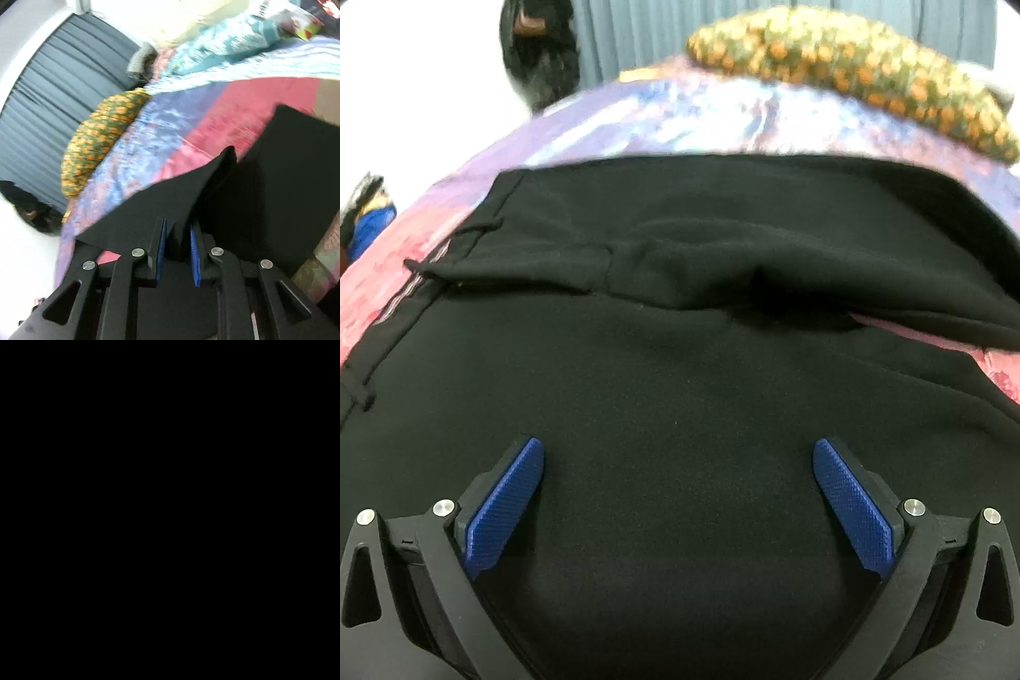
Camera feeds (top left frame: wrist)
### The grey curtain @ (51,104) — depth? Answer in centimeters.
174.3 centimeters

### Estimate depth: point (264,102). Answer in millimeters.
205 millimeters

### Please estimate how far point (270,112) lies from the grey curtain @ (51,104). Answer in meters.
2.614 meters

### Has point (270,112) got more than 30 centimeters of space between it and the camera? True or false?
false

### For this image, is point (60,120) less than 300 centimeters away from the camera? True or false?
true

